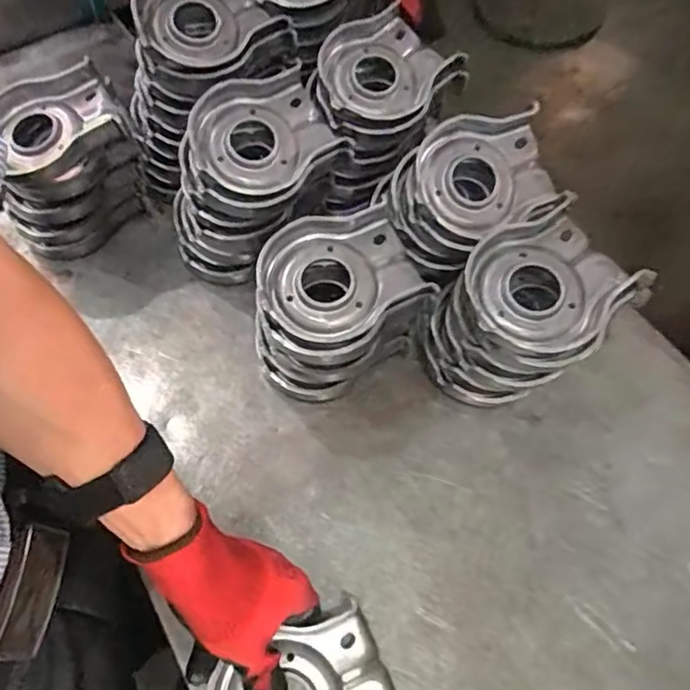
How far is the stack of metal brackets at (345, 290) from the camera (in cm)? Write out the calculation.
Opposite edges: (330, 216), (330, 400)
Real size ≈ 15.6 cm
Size in pixels = 400 - 216 = 184 px
Focal length ≈ 580 px
Depth = focal length × real size / size in pixels = 580 × 15.6 / 184 = 49.2 cm
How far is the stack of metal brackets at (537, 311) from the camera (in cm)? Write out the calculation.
Opposite edges: (435, 384), (588, 237)
Real size ≈ 17.7 cm
Size in pixels = √((588 - 435)² + (384 - 237)²) = 212 px
Depth = focal length × real size / size in pixels = 580 × 17.7 / 212 = 48.4 cm
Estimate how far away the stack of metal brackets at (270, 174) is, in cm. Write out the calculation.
Opposite edges: (243, 79), (243, 283)
Real size ≈ 19.1 cm
Size in pixels = 283 - 79 = 204 px
Depth = focal length × real size / size in pixels = 580 × 19.1 / 204 = 54.3 cm
